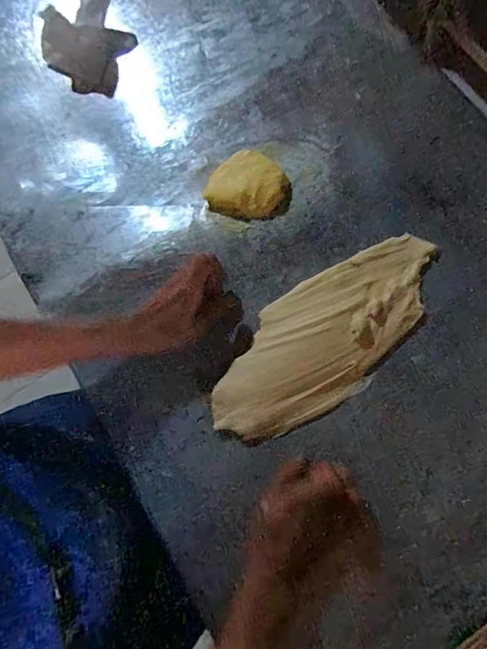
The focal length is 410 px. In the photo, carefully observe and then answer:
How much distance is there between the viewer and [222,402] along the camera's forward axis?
1.562 feet

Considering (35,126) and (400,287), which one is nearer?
(400,287)

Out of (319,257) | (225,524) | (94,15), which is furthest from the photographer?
(94,15)

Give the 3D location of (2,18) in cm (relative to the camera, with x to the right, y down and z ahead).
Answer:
(-36.7, -47.4, 62.7)

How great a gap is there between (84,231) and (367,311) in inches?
14.70

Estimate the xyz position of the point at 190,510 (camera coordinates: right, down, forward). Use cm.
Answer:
(-5.3, 19.5, 46.3)

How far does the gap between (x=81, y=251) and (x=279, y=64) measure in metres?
0.39

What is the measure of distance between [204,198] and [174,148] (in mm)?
94

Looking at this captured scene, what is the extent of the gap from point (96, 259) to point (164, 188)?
5.08 inches

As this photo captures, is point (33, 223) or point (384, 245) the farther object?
point (33, 223)

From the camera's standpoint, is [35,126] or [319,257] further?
[35,126]

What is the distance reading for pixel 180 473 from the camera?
476 millimetres

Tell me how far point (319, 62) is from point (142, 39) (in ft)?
0.89

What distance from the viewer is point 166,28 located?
23.68 inches

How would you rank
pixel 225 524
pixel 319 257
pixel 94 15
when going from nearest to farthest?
pixel 225 524, pixel 319 257, pixel 94 15

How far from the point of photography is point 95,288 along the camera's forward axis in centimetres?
52.6

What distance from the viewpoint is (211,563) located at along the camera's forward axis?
0.44 m

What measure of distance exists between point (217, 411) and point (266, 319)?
0.386 ft

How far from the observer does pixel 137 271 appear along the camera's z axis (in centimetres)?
52.5

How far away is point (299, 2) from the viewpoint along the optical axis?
1.953 ft

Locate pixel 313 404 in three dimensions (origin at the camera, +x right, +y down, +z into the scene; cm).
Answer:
(8.2, 8.7, 47.2)

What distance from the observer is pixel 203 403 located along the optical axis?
1.619 feet

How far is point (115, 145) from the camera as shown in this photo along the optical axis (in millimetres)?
565
